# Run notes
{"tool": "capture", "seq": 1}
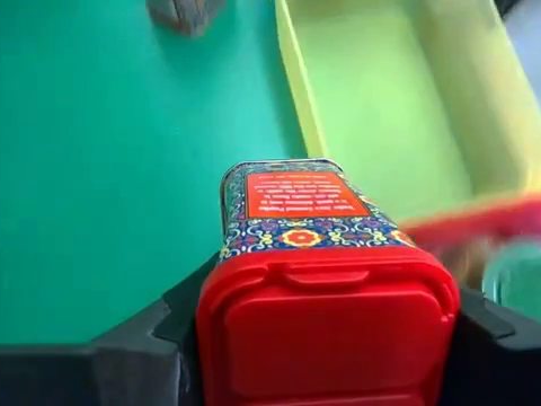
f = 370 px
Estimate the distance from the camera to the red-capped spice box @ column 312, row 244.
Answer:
Around 7.1 centimetres
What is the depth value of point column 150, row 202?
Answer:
Around 24.6 centimetres
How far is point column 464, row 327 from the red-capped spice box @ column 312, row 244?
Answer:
Around 3.2 centimetres
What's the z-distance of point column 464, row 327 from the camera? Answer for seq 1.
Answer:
Around 6.6 centimetres
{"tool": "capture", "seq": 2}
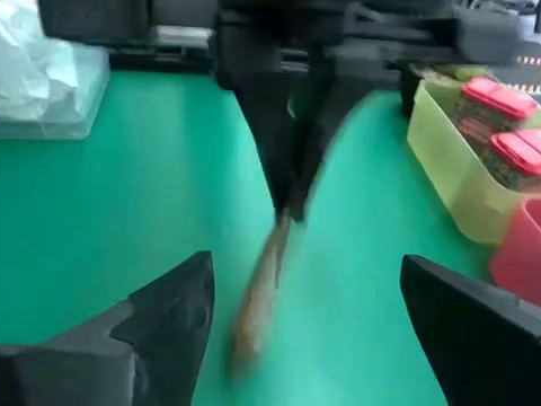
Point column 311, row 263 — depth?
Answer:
Around 29.0 centimetres
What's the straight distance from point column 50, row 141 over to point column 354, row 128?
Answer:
Around 33.2 centimetres
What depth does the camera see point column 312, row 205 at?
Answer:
Around 33.7 centimetres
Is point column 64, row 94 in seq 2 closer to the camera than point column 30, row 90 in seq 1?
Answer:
No
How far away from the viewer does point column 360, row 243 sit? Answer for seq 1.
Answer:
Around 7.0 centimetres
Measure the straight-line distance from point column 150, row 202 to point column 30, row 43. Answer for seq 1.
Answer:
Around 15.6 centimetres
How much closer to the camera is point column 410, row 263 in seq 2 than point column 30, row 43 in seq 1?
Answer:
17.3 centimetres
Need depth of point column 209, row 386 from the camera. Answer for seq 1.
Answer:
Around 6.5 centimetres
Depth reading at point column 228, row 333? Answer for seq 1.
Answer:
Around 6.1 centimetres
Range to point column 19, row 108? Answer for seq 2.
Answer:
Around 33.6 centimetres
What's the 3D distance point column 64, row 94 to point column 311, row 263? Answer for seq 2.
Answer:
Around 27.7 centimetres
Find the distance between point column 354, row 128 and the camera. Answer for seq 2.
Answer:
Around 44.4 centimetres
